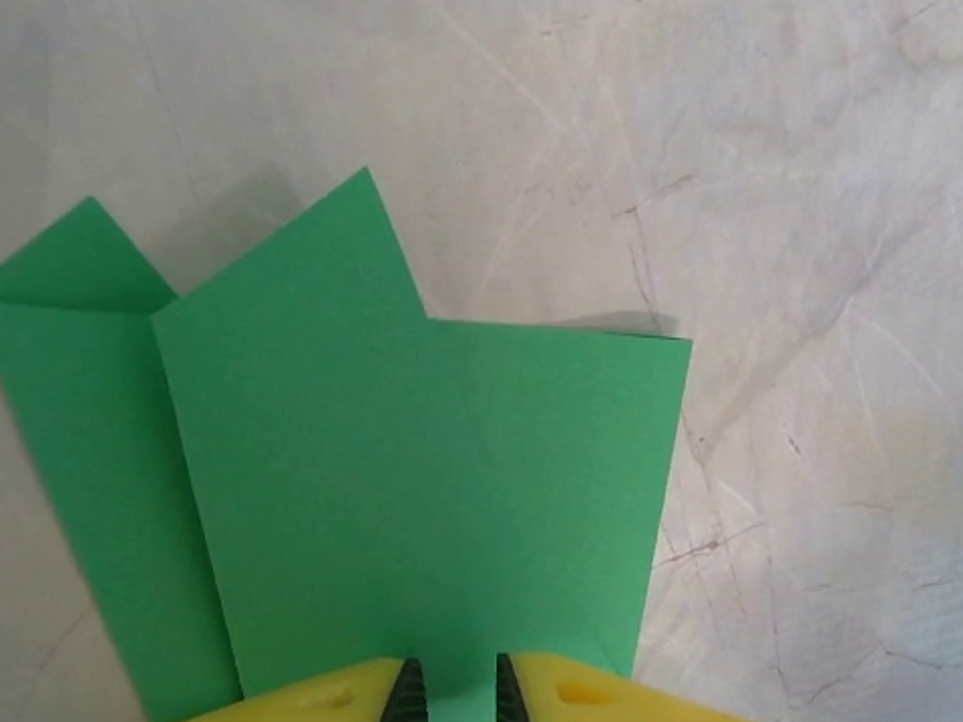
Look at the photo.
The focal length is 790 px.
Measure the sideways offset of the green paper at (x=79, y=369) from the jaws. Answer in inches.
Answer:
I'd say 1.2 inches to the left.
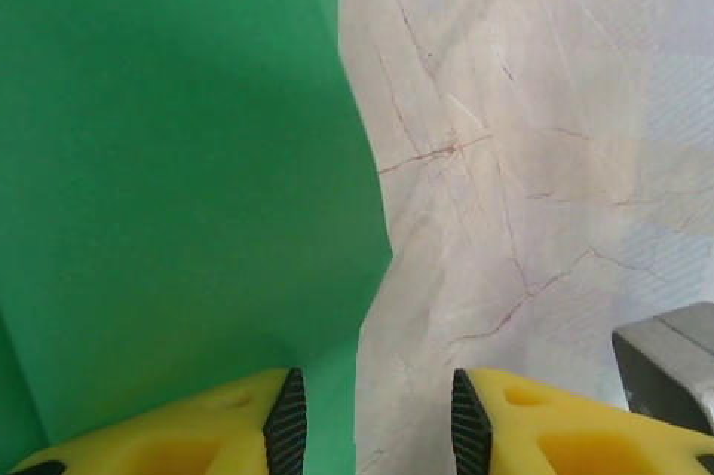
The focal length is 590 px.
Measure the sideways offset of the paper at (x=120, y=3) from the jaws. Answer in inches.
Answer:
I'd say 1.1 inches to the left.
